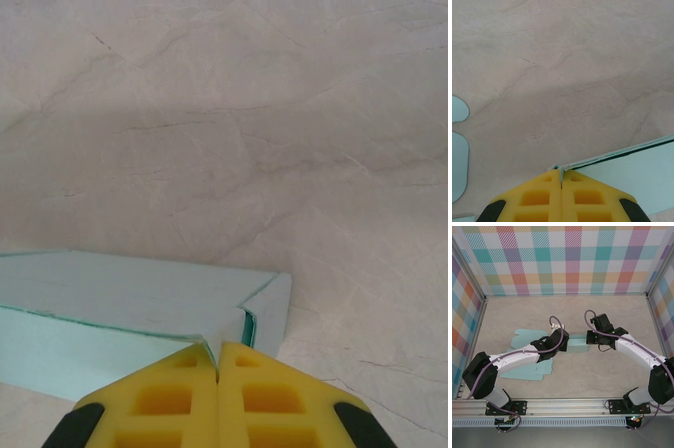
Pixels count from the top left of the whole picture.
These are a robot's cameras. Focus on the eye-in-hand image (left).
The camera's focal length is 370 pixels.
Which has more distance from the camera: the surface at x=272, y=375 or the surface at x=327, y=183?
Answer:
the surface at x=327, y=183
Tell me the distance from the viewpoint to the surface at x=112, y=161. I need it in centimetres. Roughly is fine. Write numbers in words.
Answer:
twenty-five centimetres
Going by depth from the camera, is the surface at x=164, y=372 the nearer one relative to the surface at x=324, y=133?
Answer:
yes
